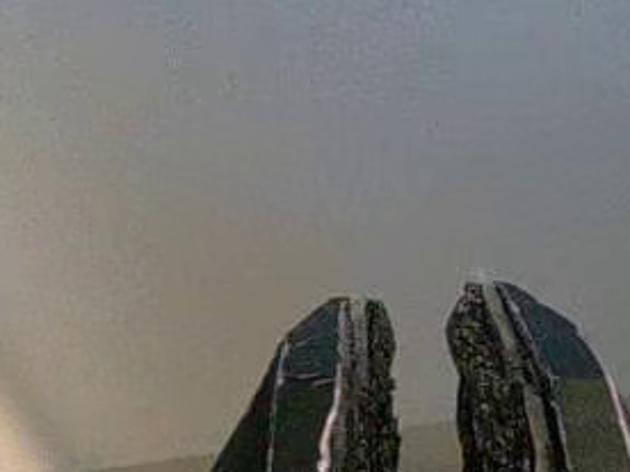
Input: I'd like to know the distance between the spot at 475,324 and the spot at 343,381. (in m)
Output: 0.016 m
Input: I'd like to know the distance between the spot at 553,381 and the spot at 291,400. (in m)
Output: 0.023 m
Input: I'd like to know the distance between the spot at 33,466 and the spot at 553,434.
(A) 1.072 m
(B) 0.636 m
Output: (A) 1.072 m
